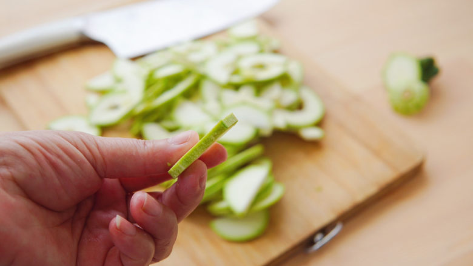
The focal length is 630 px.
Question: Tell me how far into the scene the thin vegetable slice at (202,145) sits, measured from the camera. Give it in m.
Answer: 0.344

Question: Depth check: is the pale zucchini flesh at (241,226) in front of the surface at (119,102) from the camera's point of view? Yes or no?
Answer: Yes

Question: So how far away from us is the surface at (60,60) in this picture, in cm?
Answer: 61.0

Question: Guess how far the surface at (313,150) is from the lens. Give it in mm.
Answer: 531

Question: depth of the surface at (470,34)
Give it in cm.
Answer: 66.3

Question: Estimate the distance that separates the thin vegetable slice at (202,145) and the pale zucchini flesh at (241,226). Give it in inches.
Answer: 5.7

